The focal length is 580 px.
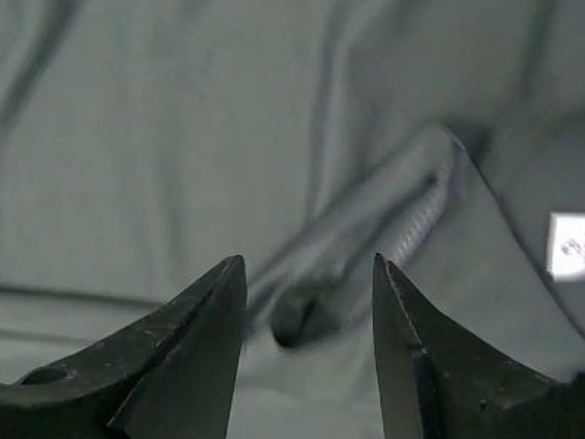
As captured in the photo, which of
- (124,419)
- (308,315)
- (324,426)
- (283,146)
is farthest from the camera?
(324,426)

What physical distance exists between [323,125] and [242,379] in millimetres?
133

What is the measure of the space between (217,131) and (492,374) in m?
0.18

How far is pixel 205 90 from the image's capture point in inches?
9.27

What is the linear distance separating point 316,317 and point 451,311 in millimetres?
60

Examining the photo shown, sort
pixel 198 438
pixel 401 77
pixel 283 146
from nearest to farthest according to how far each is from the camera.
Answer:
pixel 198 438 < pixel 401 77 < pixel 283 146

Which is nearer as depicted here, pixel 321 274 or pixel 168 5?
pixel 168 5

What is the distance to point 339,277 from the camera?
251mm

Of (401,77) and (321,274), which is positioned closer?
(401,77)

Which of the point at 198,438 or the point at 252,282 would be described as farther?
the point at 252,282

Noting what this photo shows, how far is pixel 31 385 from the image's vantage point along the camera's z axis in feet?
0.23

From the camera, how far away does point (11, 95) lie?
0.26m

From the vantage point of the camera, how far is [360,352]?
0.870 ft

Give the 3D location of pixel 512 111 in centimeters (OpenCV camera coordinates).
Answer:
(8.3, -4.1, 21.2)

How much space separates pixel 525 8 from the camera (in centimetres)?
19.8

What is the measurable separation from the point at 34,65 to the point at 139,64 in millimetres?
48

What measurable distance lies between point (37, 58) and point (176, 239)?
96 mm

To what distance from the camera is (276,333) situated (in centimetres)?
26.7

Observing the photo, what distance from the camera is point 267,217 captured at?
0.25 m

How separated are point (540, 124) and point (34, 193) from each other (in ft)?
0.73

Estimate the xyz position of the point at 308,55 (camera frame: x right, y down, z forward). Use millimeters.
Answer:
(6, -63, 220)

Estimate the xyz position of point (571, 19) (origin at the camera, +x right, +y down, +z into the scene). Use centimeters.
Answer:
(9.9, -7.1, 19.6)

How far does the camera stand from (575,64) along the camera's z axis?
0.660ft
